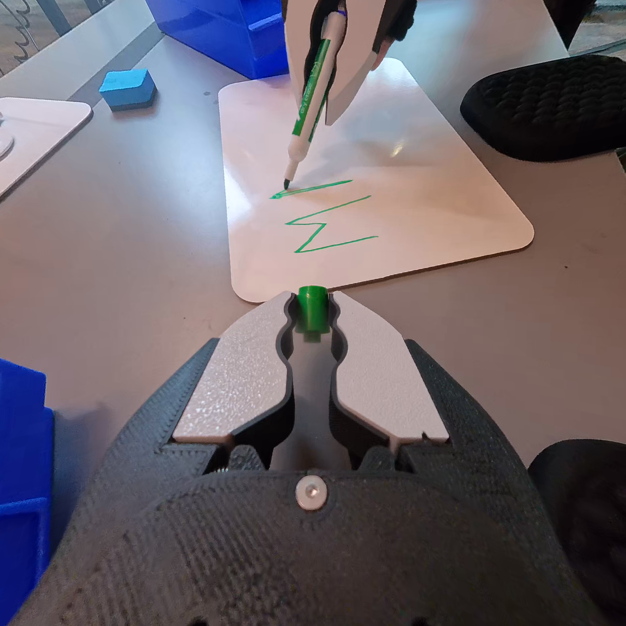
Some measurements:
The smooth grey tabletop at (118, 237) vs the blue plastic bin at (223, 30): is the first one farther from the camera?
No.
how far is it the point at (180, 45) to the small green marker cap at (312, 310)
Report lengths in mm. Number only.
525
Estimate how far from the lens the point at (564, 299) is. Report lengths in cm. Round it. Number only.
17
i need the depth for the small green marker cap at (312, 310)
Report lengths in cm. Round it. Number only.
13
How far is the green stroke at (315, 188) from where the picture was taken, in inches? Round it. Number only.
9
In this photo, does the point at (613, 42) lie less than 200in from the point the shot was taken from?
Yes.
